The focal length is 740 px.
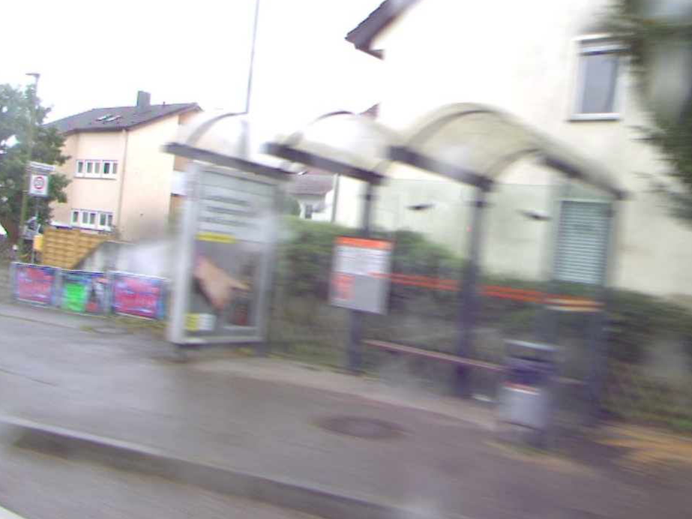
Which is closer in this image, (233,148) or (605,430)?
(605,430)

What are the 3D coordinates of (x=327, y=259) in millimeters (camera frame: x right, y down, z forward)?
(-232, 12, 10155)

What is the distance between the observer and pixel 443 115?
20.9 feet

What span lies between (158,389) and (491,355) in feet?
11.4

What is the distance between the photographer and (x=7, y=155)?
3463cm

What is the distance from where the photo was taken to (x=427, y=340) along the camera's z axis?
28.4 feet

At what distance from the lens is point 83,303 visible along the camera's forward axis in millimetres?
12850

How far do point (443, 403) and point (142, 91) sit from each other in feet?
135

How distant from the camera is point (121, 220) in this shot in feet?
137

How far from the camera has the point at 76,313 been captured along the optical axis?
12977mm

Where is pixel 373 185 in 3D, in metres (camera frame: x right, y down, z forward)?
(0.35, -0.83, 8.76)

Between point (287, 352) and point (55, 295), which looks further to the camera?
point (55, 295)

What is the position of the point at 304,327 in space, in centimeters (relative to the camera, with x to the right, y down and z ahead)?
(-53, 87, 986)

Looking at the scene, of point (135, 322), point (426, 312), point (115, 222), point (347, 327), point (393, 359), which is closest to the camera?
point (393, 359)

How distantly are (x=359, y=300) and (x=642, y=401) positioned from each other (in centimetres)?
338

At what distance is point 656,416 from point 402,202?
8.80 m

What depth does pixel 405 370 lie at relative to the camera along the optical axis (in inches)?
348

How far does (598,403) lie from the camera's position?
7.00 meters

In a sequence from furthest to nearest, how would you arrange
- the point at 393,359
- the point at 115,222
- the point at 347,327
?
the point at 115,222, the point at 347,327, the point at 393,359

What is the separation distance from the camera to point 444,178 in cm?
723

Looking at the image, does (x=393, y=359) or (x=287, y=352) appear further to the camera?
(x=287, y=352)

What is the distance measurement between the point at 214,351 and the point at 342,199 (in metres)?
20.6

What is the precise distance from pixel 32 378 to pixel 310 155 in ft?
11.1
